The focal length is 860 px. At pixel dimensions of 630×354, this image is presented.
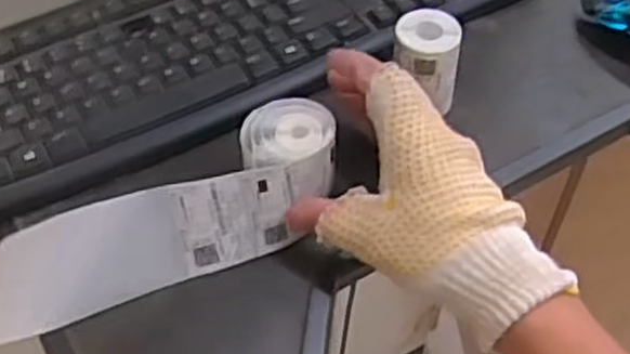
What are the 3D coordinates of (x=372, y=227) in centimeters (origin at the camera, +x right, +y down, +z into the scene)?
(3.0, 2.7, 45.4)

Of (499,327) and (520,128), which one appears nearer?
(499,327)

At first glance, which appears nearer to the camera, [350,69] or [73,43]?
[350,69]

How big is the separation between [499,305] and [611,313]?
3.368 ft

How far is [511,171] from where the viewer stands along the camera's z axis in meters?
0.548

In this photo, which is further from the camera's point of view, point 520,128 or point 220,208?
point 520,128

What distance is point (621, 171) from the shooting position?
1.232 m

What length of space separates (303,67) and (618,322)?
0.989 meters

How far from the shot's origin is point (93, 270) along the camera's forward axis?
1.596 feet

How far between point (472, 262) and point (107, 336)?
0.672 feet

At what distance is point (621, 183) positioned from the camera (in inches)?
49.03

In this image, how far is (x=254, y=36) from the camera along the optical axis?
584 mm

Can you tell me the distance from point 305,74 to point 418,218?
0.159 metres

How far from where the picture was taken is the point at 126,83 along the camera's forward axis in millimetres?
561

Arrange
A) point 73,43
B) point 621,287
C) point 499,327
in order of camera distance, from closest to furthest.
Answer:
point 499,327, point 73,43, point 621,287

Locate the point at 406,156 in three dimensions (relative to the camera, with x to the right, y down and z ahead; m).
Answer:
(0.048, -0.011, 0.449)

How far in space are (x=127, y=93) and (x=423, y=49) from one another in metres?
0.194

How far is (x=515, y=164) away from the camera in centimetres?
54.8

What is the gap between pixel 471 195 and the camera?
44.5 cm

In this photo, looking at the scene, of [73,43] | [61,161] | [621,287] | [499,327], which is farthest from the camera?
[621,287]

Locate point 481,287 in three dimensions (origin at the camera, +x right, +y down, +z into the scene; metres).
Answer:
(0.082, 0.055, 0.434)

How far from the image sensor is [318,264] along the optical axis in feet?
1.640

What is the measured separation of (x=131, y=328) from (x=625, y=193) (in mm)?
937
